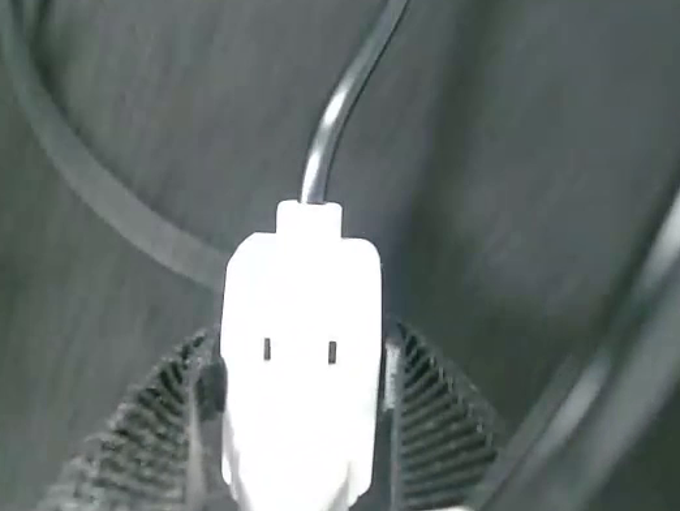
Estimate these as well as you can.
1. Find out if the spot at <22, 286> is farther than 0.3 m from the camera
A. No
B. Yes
A. No
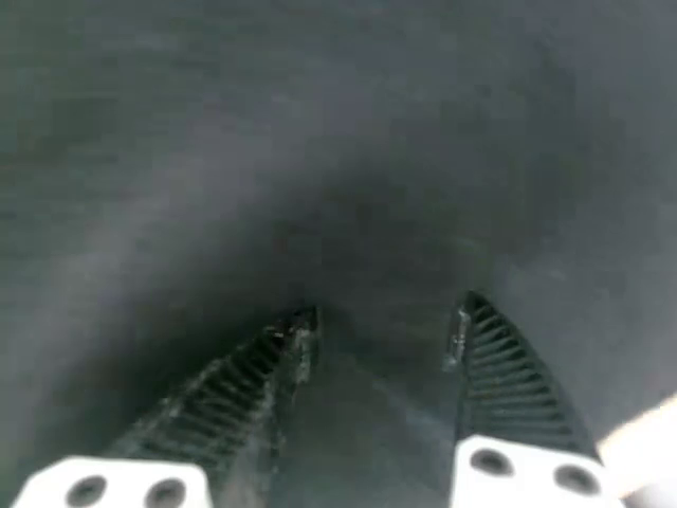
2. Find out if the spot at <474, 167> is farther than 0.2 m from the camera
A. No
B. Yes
A. No
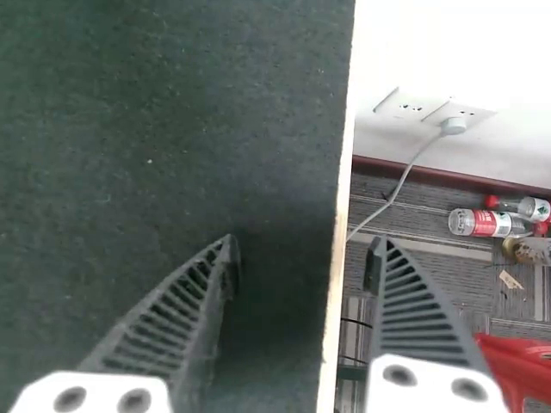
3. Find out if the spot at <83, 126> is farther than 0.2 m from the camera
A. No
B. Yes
A. No
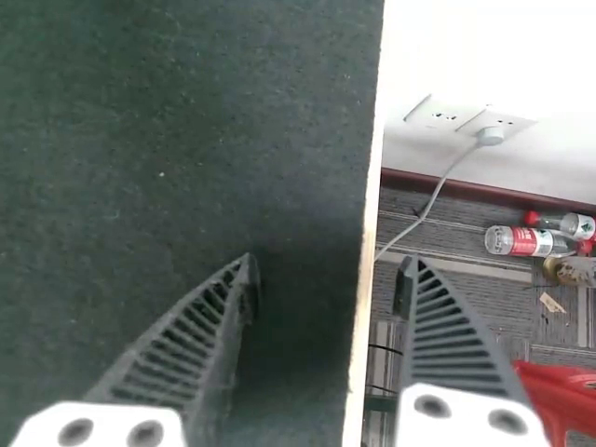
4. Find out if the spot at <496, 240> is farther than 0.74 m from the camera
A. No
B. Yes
B. Yes
